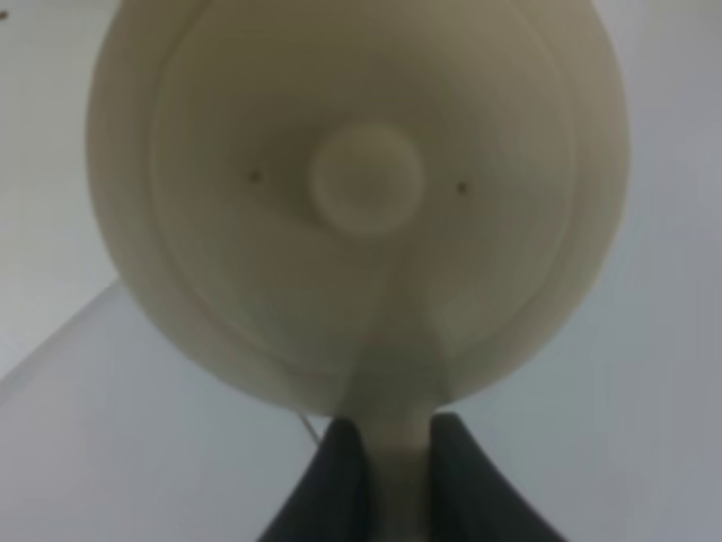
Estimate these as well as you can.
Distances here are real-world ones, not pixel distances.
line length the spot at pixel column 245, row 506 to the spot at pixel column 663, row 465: 8.9 inches
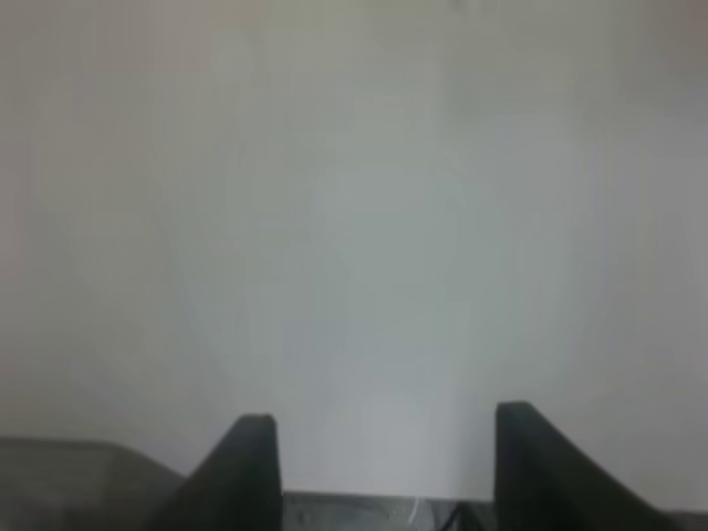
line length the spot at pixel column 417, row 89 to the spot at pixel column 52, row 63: 5.6 inches
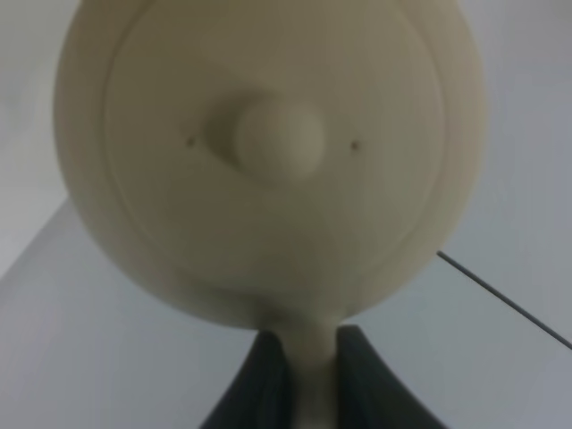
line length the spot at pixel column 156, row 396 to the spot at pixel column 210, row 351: 1.4 inches
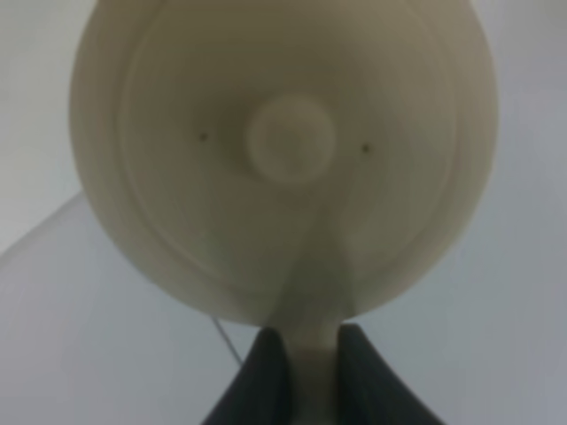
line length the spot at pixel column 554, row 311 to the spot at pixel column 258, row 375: 11.7 inches
